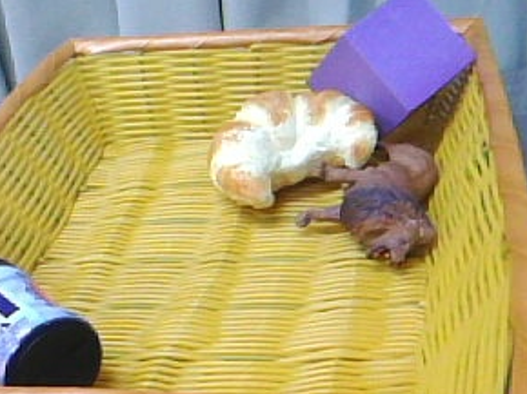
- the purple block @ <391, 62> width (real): 67 mm
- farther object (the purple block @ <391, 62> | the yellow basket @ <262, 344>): the purple block
